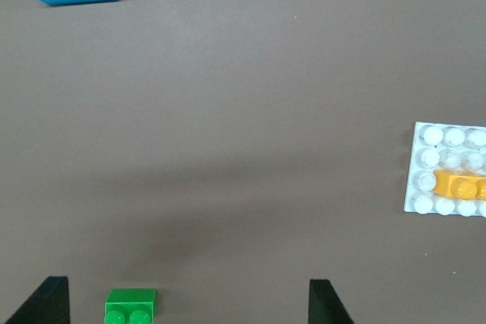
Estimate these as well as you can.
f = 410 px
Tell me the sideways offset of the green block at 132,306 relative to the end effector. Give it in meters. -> 0.098 left
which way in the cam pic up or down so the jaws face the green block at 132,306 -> down
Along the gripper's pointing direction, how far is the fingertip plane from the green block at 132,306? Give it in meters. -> 0.344
